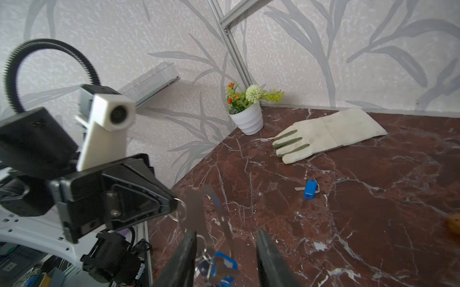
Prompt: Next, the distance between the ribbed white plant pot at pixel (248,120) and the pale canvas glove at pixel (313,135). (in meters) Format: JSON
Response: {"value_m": 0.240}

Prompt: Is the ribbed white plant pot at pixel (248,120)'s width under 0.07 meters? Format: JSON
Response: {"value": false}

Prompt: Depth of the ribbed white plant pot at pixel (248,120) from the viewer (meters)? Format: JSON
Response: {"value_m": 0.628}

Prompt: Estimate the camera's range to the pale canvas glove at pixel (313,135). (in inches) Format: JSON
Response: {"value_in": 18.5}

